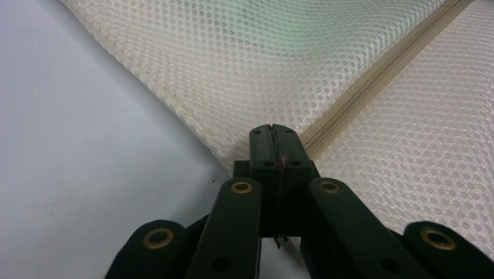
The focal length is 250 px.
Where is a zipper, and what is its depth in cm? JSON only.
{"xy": [362, 94], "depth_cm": 12.7}
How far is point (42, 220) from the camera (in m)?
0.094
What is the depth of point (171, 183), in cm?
10.6
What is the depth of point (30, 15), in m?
0.141
